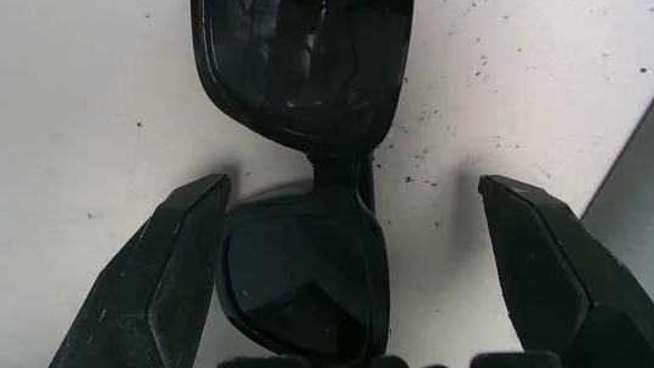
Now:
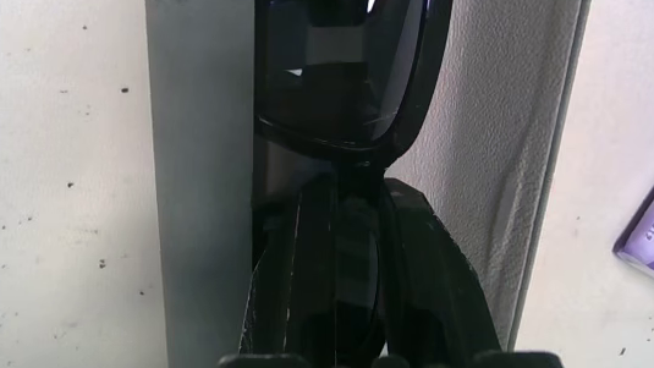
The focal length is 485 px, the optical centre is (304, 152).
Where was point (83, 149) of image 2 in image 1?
[586, 106]
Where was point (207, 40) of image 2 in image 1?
out of view
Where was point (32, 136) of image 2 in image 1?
[562, 81]
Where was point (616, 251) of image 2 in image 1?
out of view
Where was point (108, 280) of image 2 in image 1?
hidden
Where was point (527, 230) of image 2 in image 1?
out of view
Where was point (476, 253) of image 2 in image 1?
out of view
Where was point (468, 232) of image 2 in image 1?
out of view
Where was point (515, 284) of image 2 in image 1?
out of view
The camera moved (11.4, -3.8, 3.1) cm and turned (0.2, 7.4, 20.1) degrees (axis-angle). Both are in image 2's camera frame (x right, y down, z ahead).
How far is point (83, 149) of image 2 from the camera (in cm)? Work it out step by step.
Same point in image 1: (586, 106)
Lens distortion: small
With the camera's turn undone = (586, 106) rotated by (-0.2, -7.4, -20.1) degrees = (479, 32)
Disparity in x = 479 − 83 = 396 px
Pixels from centre = 479 − 304 = 175 px
Depth = (focal length × move right − pixels from centre × move ahead) ÷ disparity = (485 × 11.4 − 175 × 3.1) ÷ 396 = (5529 − 542.5) ÷ 396 = 4986.5 ÷ 396 = 12.6 cm
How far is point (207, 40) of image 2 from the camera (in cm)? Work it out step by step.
Same point in image 1: out of view, so can't triangulate
Estimated depth ≈ 9.0 cm
